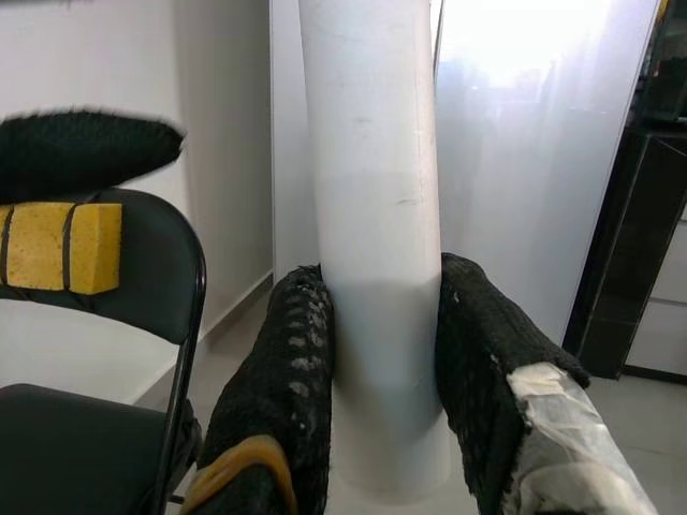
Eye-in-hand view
Does the spot at pixel [399, 24] or the spot at pixel [106, 413] sit farther from the camera?
a: the spot at pixel [399, 24]
b: the spot at pixel [106, 413]
b: the spot at pixel [106, 413]
In terms of distance to the camera, which is greater: the spot at pixel [611, 145] or the spot at pixel [181, 438]?
a: the spot at pixel [181, 438]
b: the spot at pixel [611, 145]
b: the spot at pixel [611, 145]
At what distance from the camera does the spot at pixel [345, 243] appear?
a: 82 mm
b: 178 mm
a: 82 mm
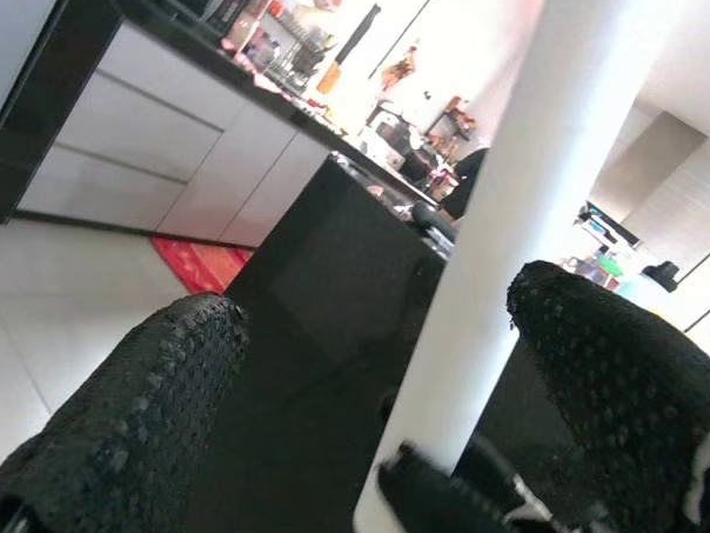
Does the spot at pixel [24, 358] or the spot at pixel [672, 401] sit farther from the camera?
a: the spot at pixel [672, 401]
b: the spot at pixel [24, 358]
b: the spot at pixel [24, 358]
In terms of distance to the camera, which is greater: the spot at pixel [556, 22] or the spot at pixel [166, 478]?
a: the spot at pixel [166, 478]
b: the spot at pixel [556, 22]
b: the spot at pixel [556, 22]
At what distance from the camera does the spot at pixel [192, 407] appear?
a: 75 mm
b: 115 mm
a: 75 mm
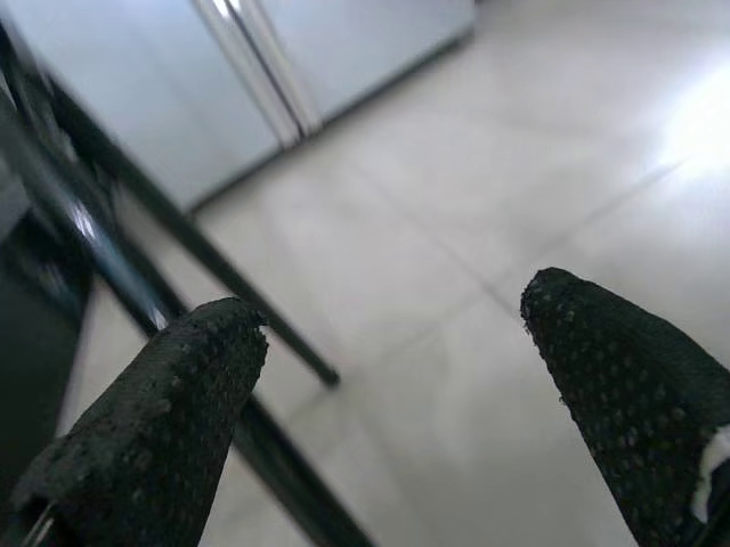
Does the spot at pixel [487, 277] or the spot at pixel [459, 180] sit farther from the camera?
a: the spot at pixel [459, 180]
b: the spot at pixel [487, 277]
a: the spot at pixel [459, 180]
In terms of distance to the camera, which is greater: the spot at pixel [690, 345] or the spot at pixel [278, 132]?
a: the spot at pixel [278, 132]
b: the spot at pixel [690, 345]
a: the spot at pixel [278, 132]
At what distance from the camera does the spot at pixel [372, 329] appear?
a: 138 mm
b: 286 mm
c: 594 mm
d: 66 mm
c: 594 mm
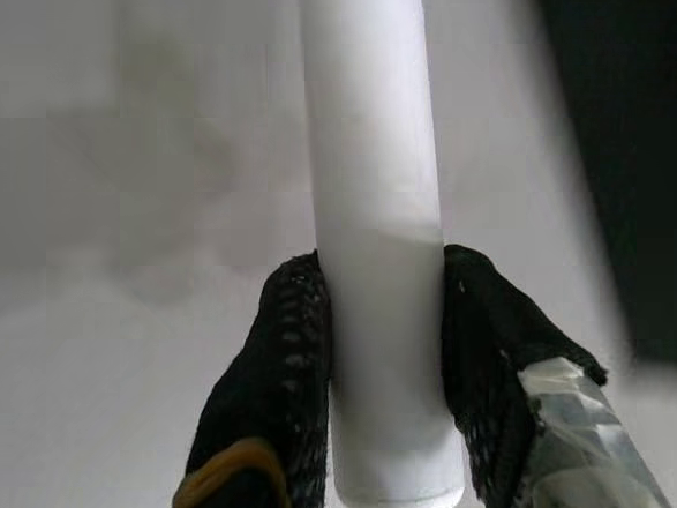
In terms of distance to the camera, which is greater: the spot at pixel [498, 349] or the spot at pixel [418, 150]?
a: the spot at pixel [498, 349]
b: the spot at pixel [418, 150]
b: the spot at pixel [418, 150]
At what distance from the camera does the spot at pixel [404, 271] appear?
a: 45 mm
b: 82 mm
b: 82 mm
